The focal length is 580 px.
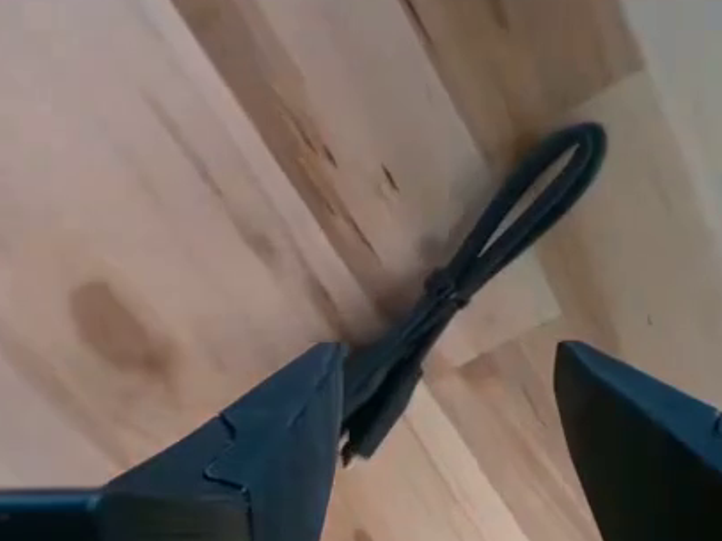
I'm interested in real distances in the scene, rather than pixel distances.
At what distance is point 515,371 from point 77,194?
0.13 meters

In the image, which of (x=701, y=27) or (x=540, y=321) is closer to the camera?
(x=701, y=27)

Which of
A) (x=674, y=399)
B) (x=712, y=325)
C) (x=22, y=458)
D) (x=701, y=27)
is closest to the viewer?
(x=674, y=399)

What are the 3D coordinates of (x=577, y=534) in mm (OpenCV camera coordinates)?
(73, 89, 188)

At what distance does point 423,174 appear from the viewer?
143mm

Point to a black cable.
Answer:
(472, 282)

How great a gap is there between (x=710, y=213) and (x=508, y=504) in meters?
0.11

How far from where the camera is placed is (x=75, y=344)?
0.538 feet

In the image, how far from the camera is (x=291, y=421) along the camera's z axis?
0.238 feet

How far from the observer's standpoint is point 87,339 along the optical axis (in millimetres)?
163

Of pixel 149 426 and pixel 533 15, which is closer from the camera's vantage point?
pixel 533 15

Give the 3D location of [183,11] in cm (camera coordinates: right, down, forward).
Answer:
(-3.9, -5.8, 13.0)

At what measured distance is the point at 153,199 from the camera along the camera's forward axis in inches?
5.80

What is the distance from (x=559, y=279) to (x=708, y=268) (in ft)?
0.14

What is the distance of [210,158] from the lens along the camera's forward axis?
143 millimetres

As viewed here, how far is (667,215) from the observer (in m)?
0.14

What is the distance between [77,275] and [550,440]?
144mm

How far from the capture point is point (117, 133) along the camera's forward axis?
141mm
